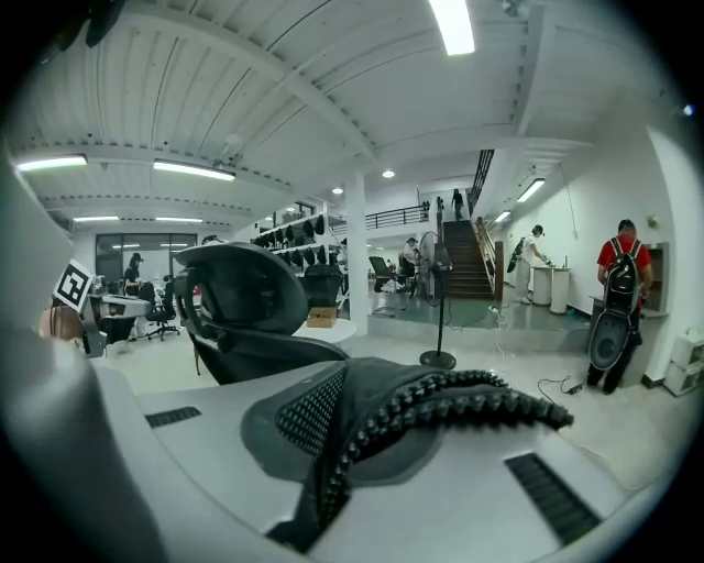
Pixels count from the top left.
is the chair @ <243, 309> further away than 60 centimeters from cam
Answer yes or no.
no
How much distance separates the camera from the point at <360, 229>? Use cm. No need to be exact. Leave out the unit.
247
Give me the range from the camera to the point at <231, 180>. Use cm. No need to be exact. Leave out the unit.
253
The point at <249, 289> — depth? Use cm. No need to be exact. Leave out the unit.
26
